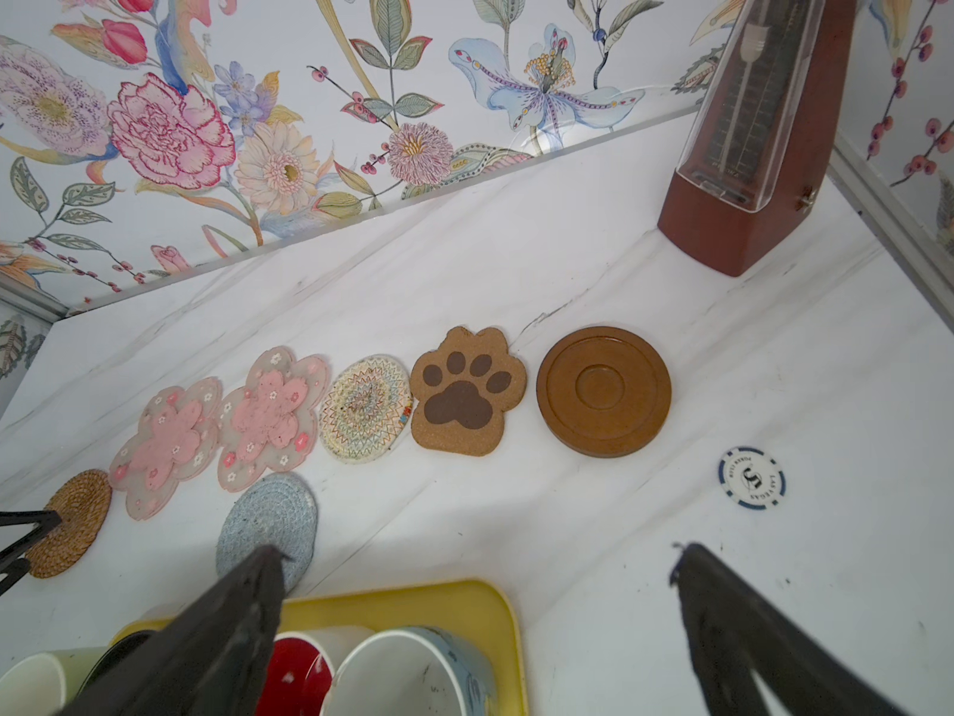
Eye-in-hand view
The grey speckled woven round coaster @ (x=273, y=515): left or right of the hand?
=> left
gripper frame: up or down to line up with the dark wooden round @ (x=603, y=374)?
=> down
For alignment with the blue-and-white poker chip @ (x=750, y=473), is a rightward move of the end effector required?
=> yes
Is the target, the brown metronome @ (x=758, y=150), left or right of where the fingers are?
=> right
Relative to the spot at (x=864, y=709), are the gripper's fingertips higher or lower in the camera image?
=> higher
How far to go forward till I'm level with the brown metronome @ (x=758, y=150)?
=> 25.4 centimeters
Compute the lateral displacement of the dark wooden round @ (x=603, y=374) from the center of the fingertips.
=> 11.4 centimeters right
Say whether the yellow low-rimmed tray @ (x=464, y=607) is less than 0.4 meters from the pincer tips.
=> yes
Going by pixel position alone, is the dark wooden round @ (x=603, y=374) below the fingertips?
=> no
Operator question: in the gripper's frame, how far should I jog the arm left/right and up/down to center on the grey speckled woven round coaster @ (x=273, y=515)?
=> 18.7 centimeters left / 22.3 centimeters down
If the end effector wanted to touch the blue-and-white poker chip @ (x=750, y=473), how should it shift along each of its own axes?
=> 19.8 centimeters right / 12.1 centimeters down / 15.0 centimeters forward
